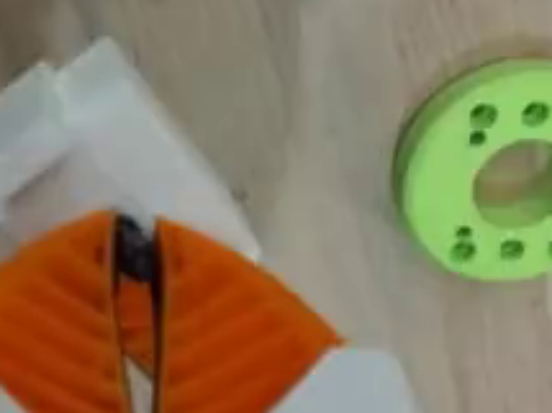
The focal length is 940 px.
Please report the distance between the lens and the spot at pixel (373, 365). 160 mm
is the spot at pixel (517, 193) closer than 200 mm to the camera no
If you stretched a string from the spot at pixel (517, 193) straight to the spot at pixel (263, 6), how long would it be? 130 mm
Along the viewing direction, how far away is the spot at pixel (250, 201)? 385 mm
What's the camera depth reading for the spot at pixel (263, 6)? 350 mm
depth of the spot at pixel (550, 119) 366 mm
